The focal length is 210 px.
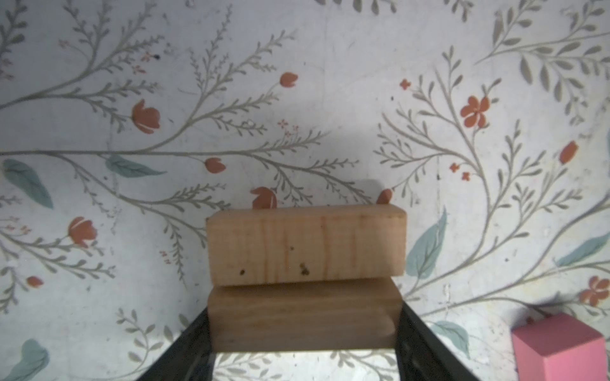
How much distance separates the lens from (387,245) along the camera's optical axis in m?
0.08

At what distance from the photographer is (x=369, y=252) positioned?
0.270ft

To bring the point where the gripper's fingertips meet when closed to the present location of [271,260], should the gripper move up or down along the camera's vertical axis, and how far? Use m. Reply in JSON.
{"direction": "up", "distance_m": 0.026}

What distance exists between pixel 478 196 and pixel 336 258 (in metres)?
0.07

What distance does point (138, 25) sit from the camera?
0.08 metres

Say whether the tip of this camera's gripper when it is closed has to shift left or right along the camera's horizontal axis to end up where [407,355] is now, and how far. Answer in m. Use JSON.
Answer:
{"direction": "right", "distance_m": 0.038}

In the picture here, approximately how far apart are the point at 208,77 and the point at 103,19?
4.2 centimetres

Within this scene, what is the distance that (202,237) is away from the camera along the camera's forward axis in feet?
0.31

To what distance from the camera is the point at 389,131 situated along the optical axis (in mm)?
91

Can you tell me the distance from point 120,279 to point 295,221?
0.08 m

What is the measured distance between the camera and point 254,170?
0.09m

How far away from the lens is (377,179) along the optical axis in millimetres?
94

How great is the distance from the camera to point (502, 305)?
105 mm

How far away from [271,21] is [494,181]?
4.50 inches

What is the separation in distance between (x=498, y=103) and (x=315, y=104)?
7.8 centimetres

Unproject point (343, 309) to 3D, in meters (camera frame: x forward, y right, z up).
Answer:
(0.082, 0.015, -0.043)

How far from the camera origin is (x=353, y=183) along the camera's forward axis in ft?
0.31

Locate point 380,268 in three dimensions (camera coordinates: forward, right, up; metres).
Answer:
(0.083, 0.029, -0.028)

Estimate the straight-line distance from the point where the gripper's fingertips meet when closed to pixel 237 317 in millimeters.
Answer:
29

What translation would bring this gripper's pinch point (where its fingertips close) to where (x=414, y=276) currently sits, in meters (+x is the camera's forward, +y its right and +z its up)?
(0.006, 0.052, 0.013)

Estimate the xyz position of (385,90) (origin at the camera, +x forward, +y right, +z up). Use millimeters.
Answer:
(89, 33, 39)

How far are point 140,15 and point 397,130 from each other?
10.9 cm
